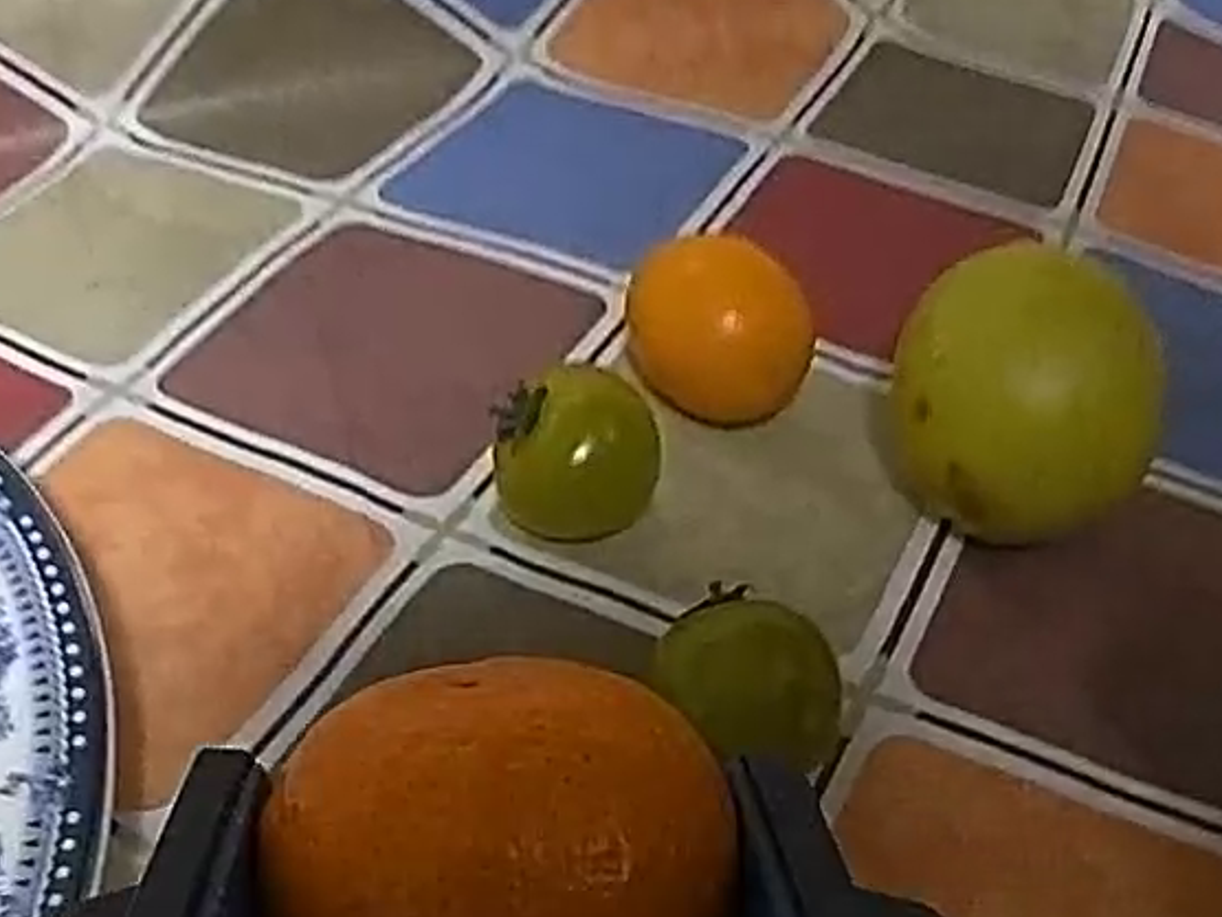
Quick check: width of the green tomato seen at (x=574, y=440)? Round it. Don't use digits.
Three centimetres.

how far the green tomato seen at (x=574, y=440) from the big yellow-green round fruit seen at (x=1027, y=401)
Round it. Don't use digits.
Seven centimetres.

